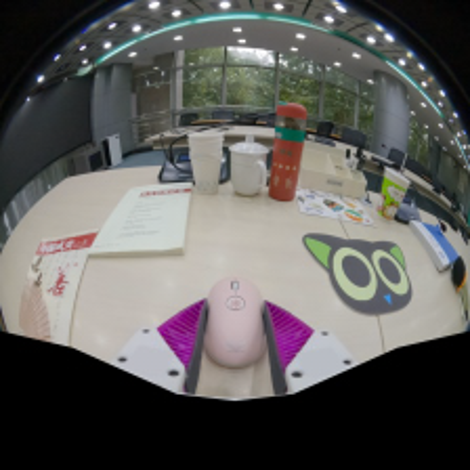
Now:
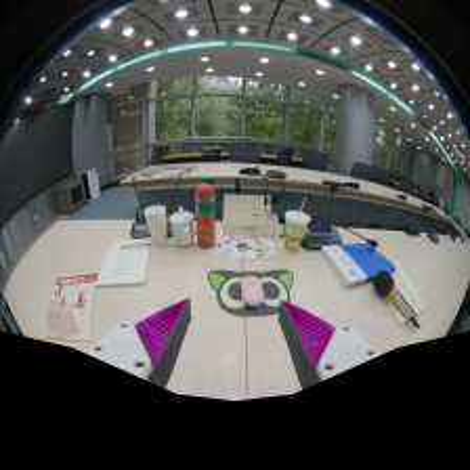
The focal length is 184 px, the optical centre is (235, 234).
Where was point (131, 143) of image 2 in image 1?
[156, 110]
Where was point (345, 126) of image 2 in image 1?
[381, 111]
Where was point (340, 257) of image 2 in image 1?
[428, 235]
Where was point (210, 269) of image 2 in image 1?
[303, 231]
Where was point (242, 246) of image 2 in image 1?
[331, 204]
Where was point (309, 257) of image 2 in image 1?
[403, 230]
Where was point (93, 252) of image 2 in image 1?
[98, 204]
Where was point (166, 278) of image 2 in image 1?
[227, 242]
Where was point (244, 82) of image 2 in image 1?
[277, 57]
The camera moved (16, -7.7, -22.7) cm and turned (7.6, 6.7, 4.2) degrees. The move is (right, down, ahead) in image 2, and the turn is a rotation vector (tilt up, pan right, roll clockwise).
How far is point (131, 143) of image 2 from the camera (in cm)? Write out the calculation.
Match in image 1: (156, 110)
Lens distortion: too large to triangulate
Depth ≈ 424.9 cm
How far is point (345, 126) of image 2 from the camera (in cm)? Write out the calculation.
Match in image 1: (381, 111)
Lens distortion: too large to triangulate
Depth ≈ 305.4 cm
